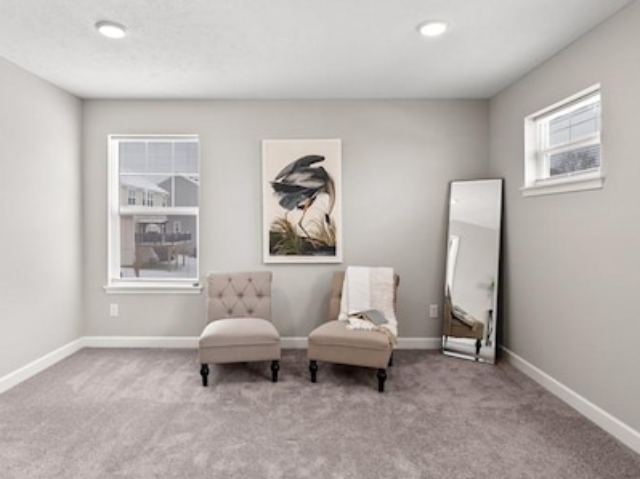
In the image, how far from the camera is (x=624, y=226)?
2.50m

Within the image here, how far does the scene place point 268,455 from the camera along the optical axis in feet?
7.62

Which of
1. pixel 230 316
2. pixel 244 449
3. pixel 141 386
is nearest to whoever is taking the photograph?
pixel 244 449

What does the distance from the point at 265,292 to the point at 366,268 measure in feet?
3.15

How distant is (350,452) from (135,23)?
2823 mm

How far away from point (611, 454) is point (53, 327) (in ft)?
13.8

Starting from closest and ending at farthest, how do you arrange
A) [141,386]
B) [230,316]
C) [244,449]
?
1. [244,449]
2. [141,386]
3. [230,316]

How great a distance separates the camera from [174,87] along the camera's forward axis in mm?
3725

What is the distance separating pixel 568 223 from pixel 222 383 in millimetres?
2797

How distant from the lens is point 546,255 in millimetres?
3310

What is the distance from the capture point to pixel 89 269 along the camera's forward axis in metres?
4.22

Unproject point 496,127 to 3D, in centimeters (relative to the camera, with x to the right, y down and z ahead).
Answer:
(168, -108, 411)

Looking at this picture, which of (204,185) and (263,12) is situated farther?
(204,185)

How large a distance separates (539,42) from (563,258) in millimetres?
1506

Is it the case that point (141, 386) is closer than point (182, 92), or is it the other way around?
point (141, 386)

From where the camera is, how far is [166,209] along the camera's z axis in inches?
169

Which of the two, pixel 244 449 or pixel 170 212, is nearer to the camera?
pixel 244 449

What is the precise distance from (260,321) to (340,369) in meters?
0.81

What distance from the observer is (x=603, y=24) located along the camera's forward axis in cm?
263

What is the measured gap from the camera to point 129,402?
2.95 meters

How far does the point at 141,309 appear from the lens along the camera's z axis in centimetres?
424

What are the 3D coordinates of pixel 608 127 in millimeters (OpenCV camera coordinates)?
(1725, -681, 2608)

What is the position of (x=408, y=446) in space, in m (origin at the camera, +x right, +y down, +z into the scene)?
(0.49, 1.16, 2.46)
